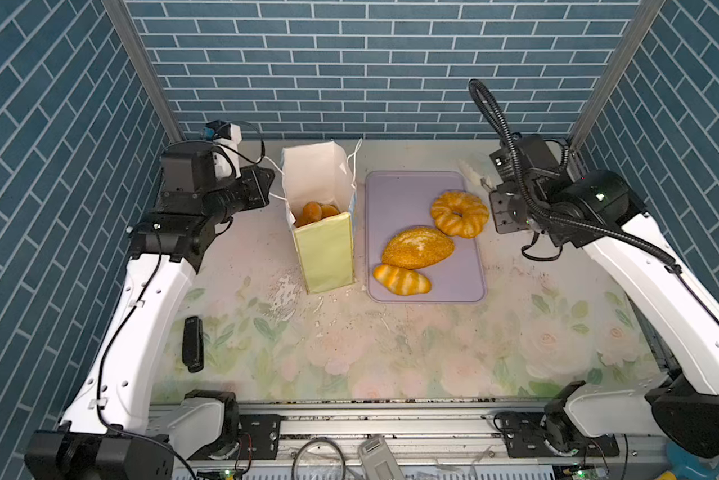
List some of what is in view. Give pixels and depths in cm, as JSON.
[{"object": "white paper gift bag", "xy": [314, 172], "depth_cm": 88.6}, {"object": "small round striped bun", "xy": [317, 210], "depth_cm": 98.2}]
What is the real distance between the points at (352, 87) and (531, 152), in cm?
70.1
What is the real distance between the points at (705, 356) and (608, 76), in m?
0.874
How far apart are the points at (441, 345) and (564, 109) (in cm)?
77.0
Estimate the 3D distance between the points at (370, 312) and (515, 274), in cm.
35.4
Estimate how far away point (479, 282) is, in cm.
95.0
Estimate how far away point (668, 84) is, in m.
0.910
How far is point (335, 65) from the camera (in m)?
1.088
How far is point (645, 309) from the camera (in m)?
0.438
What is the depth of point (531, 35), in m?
1.021
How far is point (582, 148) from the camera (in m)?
1.260
